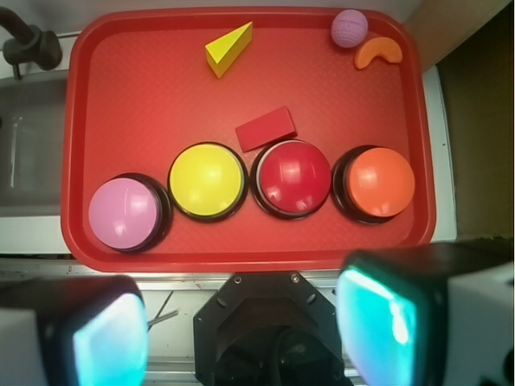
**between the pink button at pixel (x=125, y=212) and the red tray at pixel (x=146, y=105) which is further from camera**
the red tray

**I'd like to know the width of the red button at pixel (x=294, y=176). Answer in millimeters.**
78 millimeters

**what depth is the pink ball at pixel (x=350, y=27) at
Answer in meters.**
0.278 meters

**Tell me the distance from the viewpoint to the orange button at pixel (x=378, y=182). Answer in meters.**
0.263 meters

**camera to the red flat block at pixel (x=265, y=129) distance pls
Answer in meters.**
0.290 meters

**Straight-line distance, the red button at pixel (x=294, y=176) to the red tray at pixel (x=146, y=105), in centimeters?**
18.8 centimeters

